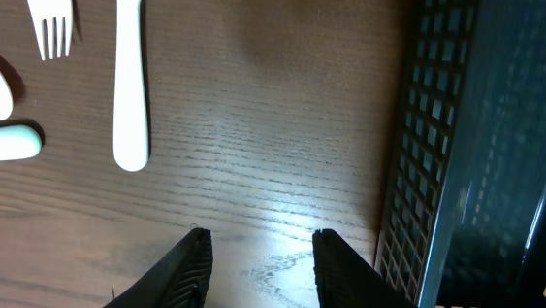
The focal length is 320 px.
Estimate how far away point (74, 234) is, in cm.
22.7
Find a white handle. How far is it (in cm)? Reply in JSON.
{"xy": [7, 143], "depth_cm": 20.0}
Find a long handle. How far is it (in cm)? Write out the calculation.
Location: (130, 124)
Opposite edges: (130, 0), (130, 170)
Size in the image = 170 - 0 = 170 px
True size ~ 10.3 cm
Depth = focal length * true size / size in the image = 320 * 10.3 / 170 = 19.4 cm
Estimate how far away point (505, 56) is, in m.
0.18
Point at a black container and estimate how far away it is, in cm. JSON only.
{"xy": [474, 230], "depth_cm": 20.9}
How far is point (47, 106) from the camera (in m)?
0.20
